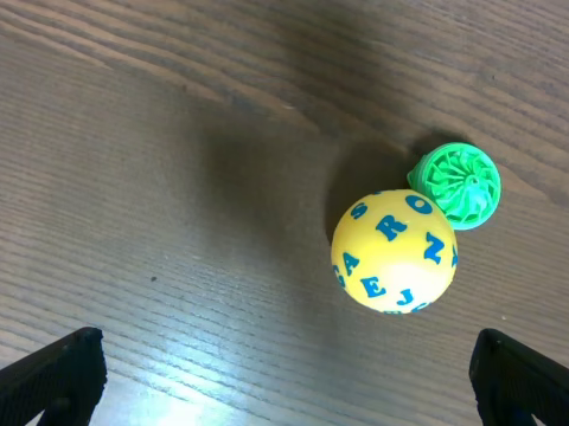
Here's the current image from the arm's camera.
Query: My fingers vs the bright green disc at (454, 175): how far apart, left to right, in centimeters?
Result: Best guess: 9.9 cm to the right.
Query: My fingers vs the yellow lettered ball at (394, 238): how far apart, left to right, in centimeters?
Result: Best guess: 5.3 cm to the right.
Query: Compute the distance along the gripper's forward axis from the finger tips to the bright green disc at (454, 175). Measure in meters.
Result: Looks like 0.136 m.
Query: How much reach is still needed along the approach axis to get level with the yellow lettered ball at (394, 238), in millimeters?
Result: 87 mm along the approach axis.
